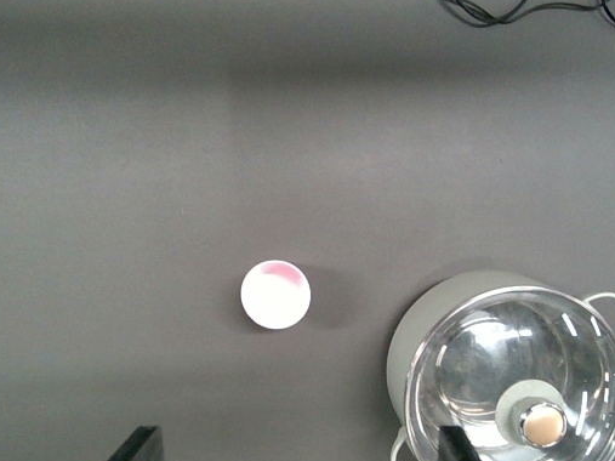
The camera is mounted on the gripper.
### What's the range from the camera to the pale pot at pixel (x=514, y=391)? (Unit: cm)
About 44.9 cm

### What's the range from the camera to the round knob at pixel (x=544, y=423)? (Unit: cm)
About 43.0 cm

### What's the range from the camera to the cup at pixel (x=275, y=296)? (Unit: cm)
About 56.7 cm

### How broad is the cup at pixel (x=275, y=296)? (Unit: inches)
About 3.2 in

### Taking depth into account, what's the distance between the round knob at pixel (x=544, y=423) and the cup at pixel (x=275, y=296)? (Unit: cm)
About 31.5 cm

